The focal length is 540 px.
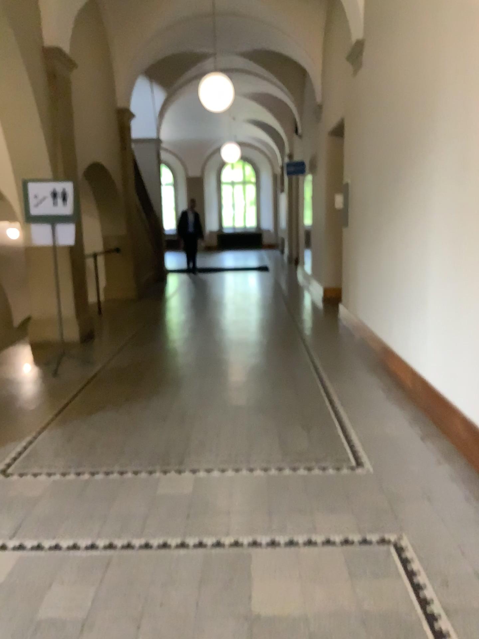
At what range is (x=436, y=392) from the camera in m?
3.70

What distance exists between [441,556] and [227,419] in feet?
6.44

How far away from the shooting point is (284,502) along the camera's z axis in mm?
2834

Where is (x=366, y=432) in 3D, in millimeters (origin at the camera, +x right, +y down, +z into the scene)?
(894, 831, 3777)

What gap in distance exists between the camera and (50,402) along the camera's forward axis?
14.6ft

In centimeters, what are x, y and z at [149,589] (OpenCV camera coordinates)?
(-35, 110, 216)

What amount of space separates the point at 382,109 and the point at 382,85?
0.23 m

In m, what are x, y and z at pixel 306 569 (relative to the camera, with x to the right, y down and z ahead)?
(0.29, 1.08, 2.28)

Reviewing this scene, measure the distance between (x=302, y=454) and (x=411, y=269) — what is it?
5.69ft

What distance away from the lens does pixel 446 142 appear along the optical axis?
344cm

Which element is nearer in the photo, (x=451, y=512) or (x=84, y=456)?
(x=451, y=512)

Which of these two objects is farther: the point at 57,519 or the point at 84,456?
the point at 84,456

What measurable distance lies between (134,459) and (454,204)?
8.31 ft

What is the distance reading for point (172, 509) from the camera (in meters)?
2.77

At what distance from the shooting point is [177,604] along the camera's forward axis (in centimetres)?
208

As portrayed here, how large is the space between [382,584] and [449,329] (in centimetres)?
184

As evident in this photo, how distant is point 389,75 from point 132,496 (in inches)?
158

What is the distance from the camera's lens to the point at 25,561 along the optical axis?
2354mm

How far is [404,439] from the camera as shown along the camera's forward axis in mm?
3645

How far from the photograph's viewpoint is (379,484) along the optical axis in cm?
303
